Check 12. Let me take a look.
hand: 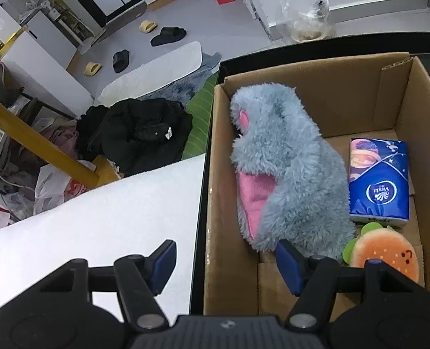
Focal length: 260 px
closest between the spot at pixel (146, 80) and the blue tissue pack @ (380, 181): the blue tissue pack @ (380, 181)
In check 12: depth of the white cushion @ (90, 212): 34.1 cm
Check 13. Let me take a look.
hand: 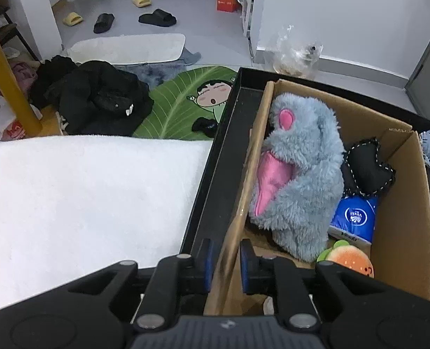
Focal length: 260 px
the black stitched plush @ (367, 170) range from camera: 22.4 cm
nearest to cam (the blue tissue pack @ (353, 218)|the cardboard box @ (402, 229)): the cardboard box
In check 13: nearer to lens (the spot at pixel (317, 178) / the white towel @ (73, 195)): the spot at pixel (317, 178)
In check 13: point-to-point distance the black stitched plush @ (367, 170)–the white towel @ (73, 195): 31.5 cm
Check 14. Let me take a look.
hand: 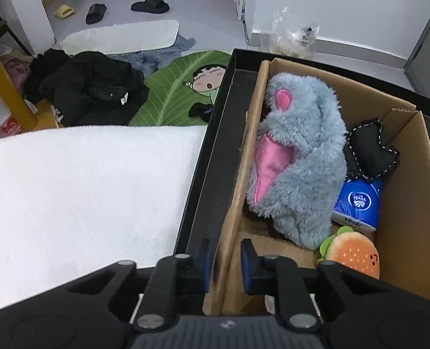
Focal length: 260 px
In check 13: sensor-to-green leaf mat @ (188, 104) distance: 98.4 cm
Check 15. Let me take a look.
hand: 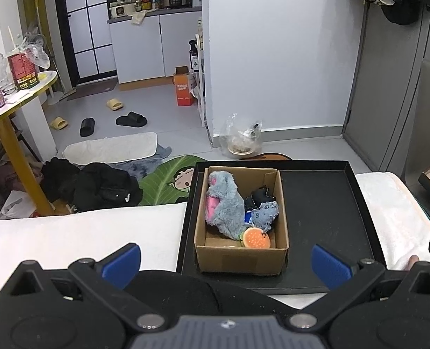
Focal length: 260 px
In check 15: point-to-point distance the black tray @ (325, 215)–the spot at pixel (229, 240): 23.4 cm
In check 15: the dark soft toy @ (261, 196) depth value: 54.2 cm
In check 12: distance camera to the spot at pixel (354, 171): 18.3 cm
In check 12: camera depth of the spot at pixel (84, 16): 217.5 cm
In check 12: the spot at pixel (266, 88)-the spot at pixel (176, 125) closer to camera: the spot at pixel (266, 88)
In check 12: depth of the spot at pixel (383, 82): 15.8 cm
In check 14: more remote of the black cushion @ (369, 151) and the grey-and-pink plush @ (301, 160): the black cushion
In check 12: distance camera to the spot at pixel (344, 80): 16.7 cm
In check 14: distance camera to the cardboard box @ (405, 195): 18.1 cm
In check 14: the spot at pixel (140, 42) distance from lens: 112.6 cm
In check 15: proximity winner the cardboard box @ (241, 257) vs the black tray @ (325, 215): the cardboard box
